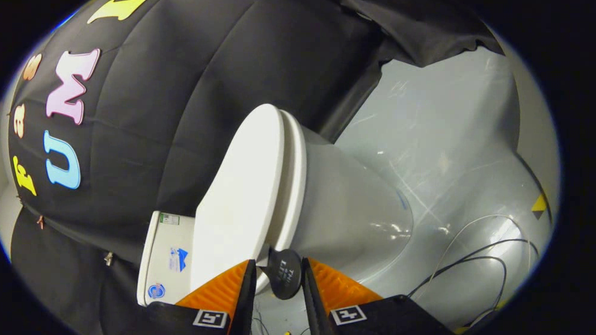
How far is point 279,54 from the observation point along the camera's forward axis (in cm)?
64.3

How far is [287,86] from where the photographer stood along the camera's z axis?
2.413ft

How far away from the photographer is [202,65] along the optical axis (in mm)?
555

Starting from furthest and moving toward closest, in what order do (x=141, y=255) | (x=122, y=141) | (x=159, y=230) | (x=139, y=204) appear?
1. (x=141, y=255)
2. (x=139, y=204)
3. (x=122, y=141)
4. (x=159, y=230)

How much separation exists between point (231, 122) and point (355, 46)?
0.730 metres

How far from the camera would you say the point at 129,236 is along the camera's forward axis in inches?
30.06

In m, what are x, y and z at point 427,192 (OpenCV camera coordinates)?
(0.384, 0.076, 0.468)

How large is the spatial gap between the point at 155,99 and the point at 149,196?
0.529 metres

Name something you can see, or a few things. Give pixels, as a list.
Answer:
- toilet lid [242, 196]

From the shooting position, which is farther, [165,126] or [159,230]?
[165,126]

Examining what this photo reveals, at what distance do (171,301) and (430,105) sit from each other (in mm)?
1027

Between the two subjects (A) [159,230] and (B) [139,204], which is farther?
(B) [139,204]

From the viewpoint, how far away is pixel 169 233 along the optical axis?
1.514 ft

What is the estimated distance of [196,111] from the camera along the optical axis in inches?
25.37

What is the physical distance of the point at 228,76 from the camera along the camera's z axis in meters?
0.621

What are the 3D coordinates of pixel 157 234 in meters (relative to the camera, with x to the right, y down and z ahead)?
(-0.416, 0.231, 0.434)

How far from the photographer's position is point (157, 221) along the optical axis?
0.474 m

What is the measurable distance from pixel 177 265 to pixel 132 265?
1.324 meters
